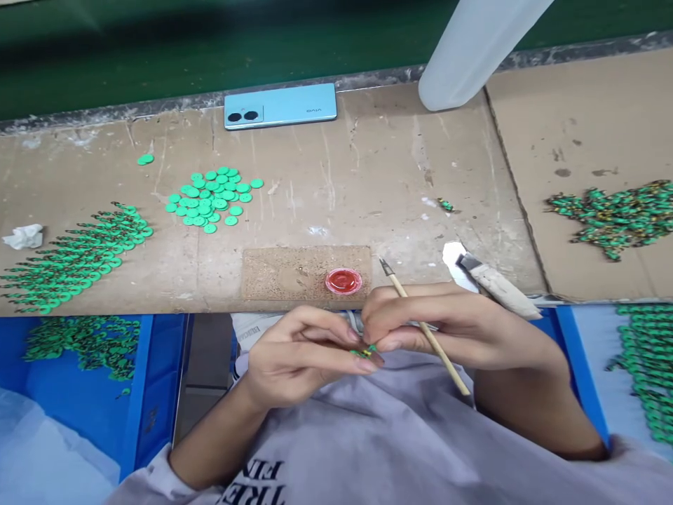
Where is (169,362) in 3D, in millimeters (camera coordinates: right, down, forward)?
(-349, 308, 411)

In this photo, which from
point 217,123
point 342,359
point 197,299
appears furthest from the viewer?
point 217,123

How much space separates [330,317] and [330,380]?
60 millimetres

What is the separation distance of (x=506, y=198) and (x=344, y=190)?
0.637ft

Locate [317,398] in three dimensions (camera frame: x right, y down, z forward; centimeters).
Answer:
(-2.6, 25.9, 29.9)

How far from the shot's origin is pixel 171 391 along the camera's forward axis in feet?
1.355

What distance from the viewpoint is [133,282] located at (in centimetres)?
25.7

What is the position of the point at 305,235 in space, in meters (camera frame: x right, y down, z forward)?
(-0.040, -0.029, 0.286)

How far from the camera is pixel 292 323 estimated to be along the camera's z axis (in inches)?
6.78

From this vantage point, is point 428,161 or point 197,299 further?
point 428,161

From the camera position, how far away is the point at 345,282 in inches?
10.86

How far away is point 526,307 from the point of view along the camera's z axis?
28.1 cm

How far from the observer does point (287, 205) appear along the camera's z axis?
0.959 ft

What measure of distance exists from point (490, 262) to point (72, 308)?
551 millimetres

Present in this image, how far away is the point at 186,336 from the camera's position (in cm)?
46.2

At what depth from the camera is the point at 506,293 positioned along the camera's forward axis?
11.18 inches

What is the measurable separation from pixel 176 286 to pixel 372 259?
10.22 inches

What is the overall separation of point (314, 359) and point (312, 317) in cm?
3.6

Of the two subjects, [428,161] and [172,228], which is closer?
[172,228]

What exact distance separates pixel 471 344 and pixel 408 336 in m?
0.038

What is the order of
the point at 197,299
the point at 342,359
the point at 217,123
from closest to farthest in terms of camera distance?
the point at 342,359 < the point at 197,299 < the point at 217,123

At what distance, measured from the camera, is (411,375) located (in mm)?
336
